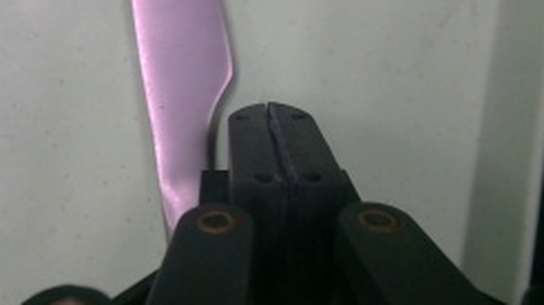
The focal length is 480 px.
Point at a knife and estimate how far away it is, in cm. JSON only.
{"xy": [184, 49], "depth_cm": 11.7}
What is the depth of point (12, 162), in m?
0.113
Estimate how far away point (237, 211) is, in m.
0.071
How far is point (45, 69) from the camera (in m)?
0.116
